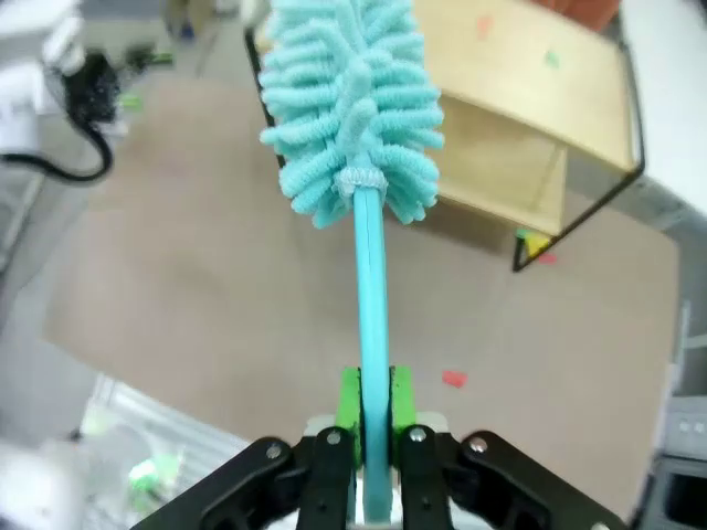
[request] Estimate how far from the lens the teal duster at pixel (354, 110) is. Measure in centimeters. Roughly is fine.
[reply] 12 centimeters
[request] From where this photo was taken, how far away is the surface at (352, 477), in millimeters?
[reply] 89 millimeters
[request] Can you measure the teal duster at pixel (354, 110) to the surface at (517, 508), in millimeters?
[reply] 123 millimeters
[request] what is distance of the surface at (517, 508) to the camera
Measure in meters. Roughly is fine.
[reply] 0.08 meters
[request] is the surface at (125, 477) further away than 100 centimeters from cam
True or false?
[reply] false
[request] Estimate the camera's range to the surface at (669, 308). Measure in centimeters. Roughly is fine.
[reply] 62 centimeters
